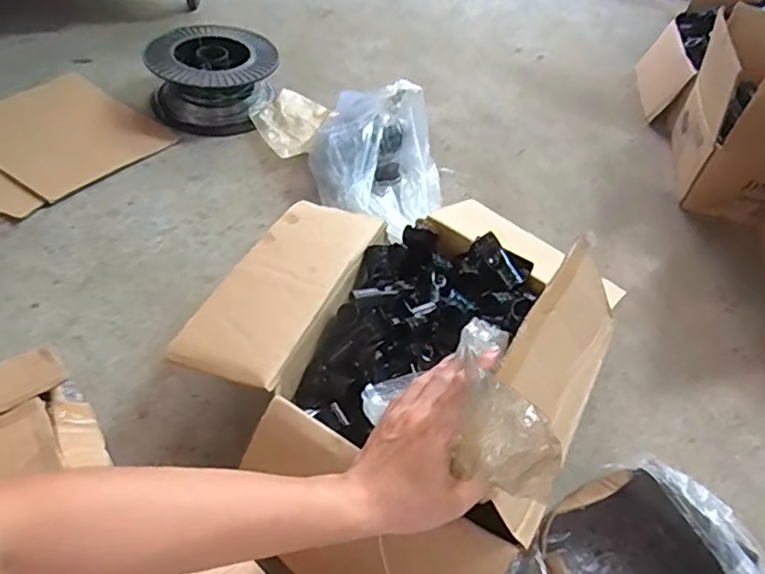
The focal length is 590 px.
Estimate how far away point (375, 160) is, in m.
0.887
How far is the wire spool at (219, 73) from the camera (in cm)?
113.3
